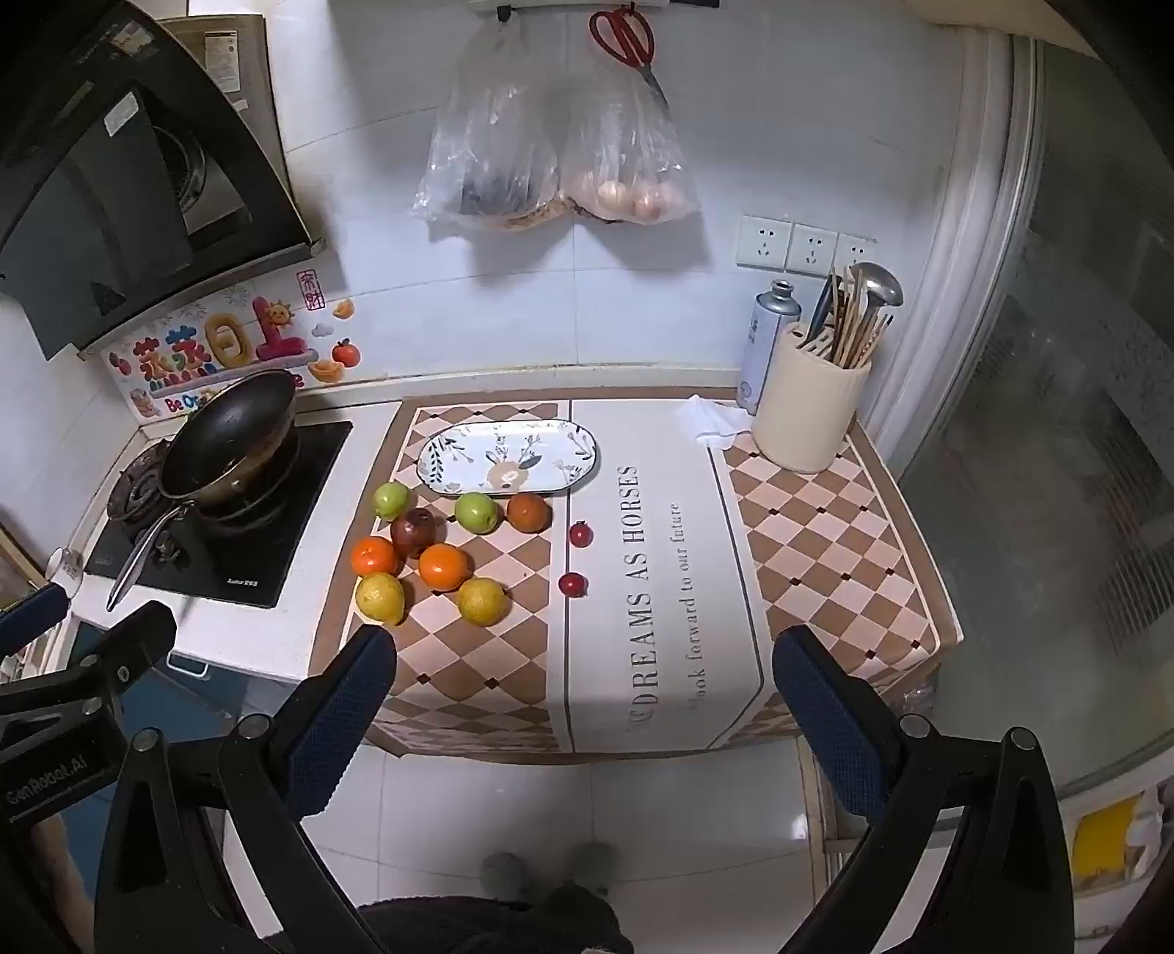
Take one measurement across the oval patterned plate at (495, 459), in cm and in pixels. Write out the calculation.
Real size: about 27.9 cm
Edge pixels: (416, 461), (597, 454)
Size in pixels = sqrt((597 - 416)^2 + (461 - 454)^2) = 181 px
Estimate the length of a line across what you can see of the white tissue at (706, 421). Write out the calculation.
Real size: about 11.7 cm
Edge pixels: (676, 413), (742, 432)
Size in pixels = sqrt((742 - 676)^2 + (432 - 413)^2) = 69 px
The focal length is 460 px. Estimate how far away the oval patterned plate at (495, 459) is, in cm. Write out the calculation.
Depth = focal length * real size / size in pixels = 460 * 27.9 / 181 = 70.9 cm
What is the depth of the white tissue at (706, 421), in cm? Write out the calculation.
Depth = focal length * real size / size in pixels = 460 * 11.7 / 69 = 78.0 cm
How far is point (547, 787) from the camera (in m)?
1.011
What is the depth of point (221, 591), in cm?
52.7
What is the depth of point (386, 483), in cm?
67.4
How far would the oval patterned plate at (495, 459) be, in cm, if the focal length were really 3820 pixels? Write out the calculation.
Depth = focal length * real size / size in pixels = 3820 * 27.9 / 181 = 588.8 cm
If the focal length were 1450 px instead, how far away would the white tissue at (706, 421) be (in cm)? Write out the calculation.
Depth = focal length * real size / size in pixels = 1450 * 11.7 / 69 = 245.9 cm
